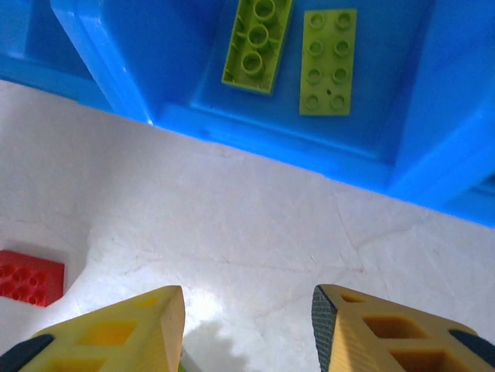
**Question:** Looking from the camera, should the label 'the red lego brick near (32, 279) is on the right of the lime-green lego near (329, 39)' be rejected?
A) yes B) no
**Answer:** A)

**Question:** If someone slid the red lego brick near (32, 279) farther out on the gripper's same side, would it move right or left as seen by the camera?
A) left B) right
**Answer:** A)

**Question:** Suppose another picture is butted against this photo's left edge. Is the lime-green lego near (329, 39) nearer that shared border than the opposite edge?
A) yes B) no
**Answer:** B)

